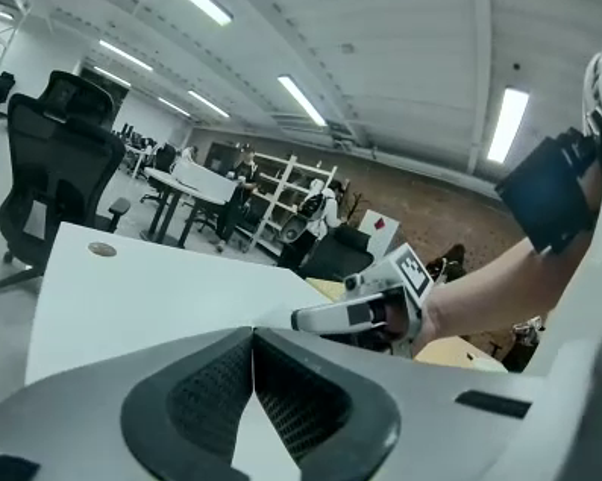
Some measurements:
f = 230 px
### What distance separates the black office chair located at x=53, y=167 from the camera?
485 millimetres

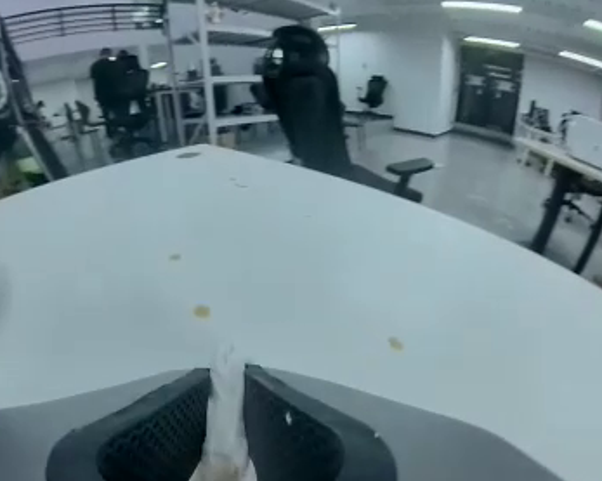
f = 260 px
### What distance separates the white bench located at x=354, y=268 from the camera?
211 millimetres

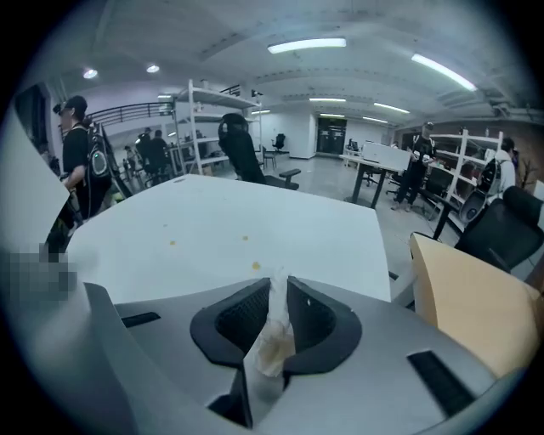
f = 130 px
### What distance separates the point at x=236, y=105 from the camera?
2465 millimetres

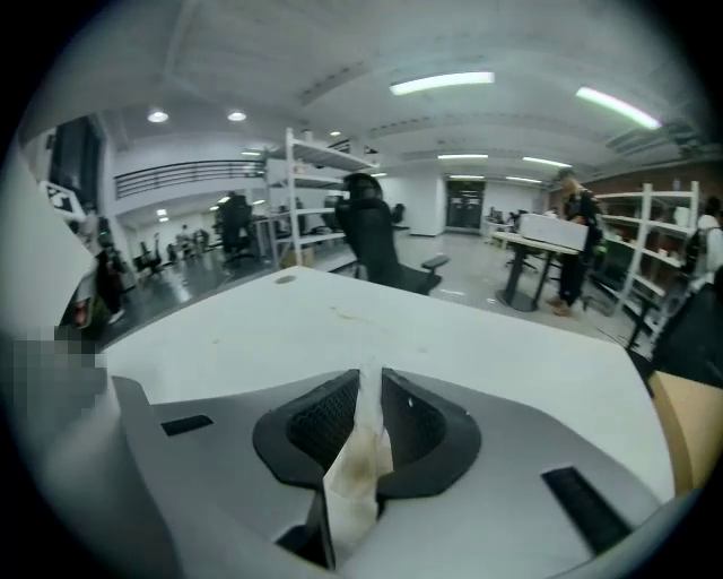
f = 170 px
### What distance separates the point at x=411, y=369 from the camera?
162 millimetres

